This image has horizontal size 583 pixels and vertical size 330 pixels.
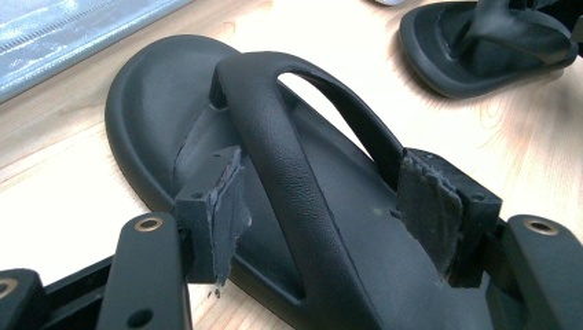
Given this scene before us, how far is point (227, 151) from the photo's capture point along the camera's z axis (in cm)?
9.9

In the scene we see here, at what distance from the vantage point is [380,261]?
164mm

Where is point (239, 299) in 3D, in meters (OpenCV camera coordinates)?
(-0.027, 0.070, 0.155)

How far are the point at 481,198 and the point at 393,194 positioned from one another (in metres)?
0.109

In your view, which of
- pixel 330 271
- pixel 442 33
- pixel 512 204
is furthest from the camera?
pixel 442 33

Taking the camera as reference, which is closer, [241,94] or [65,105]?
[241,94]

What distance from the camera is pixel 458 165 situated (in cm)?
24.7

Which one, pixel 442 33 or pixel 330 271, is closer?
pixel 330 271

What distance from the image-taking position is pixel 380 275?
0.160 metres

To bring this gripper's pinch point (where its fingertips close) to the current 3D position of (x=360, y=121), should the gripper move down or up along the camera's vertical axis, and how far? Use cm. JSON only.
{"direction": "up", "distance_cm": 2.7}

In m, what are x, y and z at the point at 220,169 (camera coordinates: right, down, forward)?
(-0.021, 0.001, 0.087)

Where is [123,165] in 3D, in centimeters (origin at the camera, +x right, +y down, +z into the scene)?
(-8.8, 0.0, 15.5)

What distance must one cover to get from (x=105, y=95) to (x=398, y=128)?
212mm

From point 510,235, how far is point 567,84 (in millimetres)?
434

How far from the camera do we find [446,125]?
10.39 inches

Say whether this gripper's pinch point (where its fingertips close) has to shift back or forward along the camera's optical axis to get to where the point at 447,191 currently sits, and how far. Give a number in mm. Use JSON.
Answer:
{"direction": "back", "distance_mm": 32}

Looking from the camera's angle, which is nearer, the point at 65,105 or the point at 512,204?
the point at 65,105

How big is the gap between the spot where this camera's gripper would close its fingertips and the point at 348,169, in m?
0.074

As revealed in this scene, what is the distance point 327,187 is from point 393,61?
0.172 m

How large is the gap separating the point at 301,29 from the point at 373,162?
0.147 m

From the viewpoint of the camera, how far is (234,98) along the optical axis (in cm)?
14.2

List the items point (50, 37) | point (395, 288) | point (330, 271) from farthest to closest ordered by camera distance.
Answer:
point (50, 37)
point (395, 288)
point (330, 271)

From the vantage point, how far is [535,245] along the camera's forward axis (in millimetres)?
61

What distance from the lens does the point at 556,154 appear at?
29.6 centimetres

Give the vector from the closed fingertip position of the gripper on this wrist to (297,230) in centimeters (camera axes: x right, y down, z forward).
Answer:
(-0.7, 2.6, 1.8)

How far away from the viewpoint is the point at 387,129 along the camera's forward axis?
169 millimetres

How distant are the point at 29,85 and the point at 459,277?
0.225 meters
